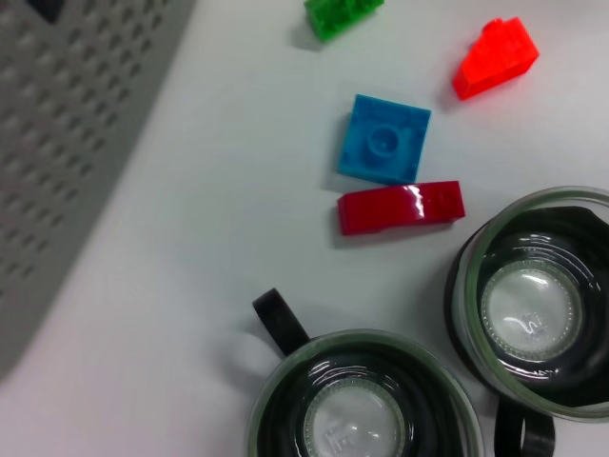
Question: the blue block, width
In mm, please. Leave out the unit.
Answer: 32

